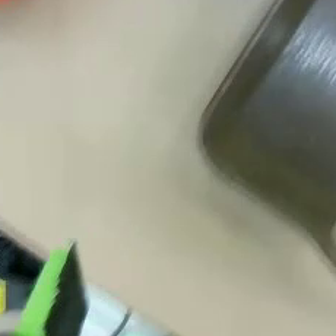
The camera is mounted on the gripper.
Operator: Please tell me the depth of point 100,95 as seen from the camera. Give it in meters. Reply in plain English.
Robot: The z-distance from the camera to point 100,95 is 0.318 m.
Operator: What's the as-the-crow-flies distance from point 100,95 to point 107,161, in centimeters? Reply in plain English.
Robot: The 3D distance between point 100,95 and point 107,161 comes to 4.1 cm.
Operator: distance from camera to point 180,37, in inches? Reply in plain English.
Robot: Looking through the camera, point 180,37 is about 11.8 in away.
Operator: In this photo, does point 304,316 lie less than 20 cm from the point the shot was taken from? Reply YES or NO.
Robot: NO
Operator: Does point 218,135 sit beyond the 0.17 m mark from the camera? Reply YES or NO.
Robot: YES
